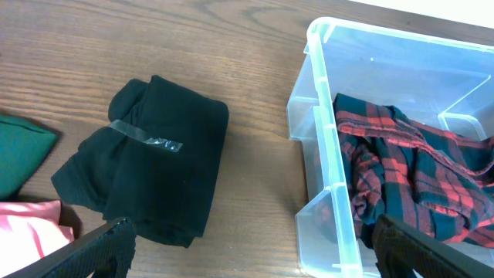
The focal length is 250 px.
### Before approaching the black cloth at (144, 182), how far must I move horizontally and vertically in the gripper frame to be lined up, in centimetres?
left: 10.1 cm, down: 7.3 cm

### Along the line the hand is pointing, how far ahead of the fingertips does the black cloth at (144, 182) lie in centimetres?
12.9 cm

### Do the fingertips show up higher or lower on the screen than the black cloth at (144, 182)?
lower

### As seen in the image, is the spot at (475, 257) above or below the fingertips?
below

